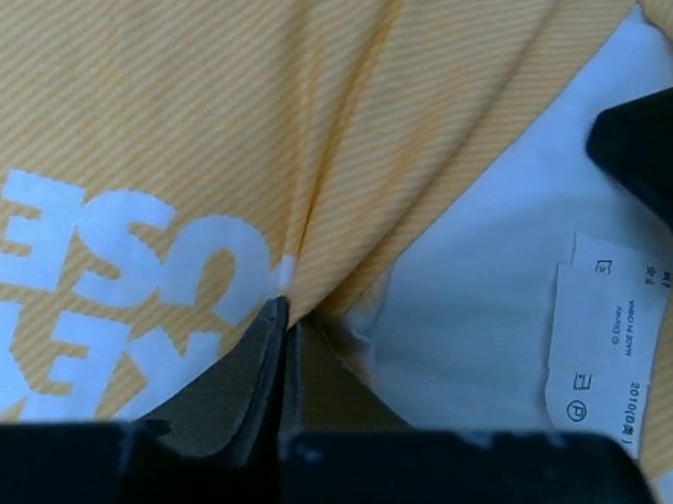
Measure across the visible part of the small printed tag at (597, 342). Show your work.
Actual size ≈ 2.7 cm
Edges: (551, 334), (654, 354)
Apparent size = sqrt((654 - 551)^2 + (354 - 334)^2) = 105 px
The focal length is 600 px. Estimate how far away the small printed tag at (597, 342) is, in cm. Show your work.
Depth = focal length * actual size / apparent size = 600 * 2.7 / 105 = 15.4 cm
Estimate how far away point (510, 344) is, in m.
0.147
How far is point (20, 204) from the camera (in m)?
0.126
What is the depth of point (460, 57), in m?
0.152
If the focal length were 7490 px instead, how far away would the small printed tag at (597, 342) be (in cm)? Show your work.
Depth = focal length * actual size / apparent size = 7490 * 2.7 / 105 = 192.6 cm
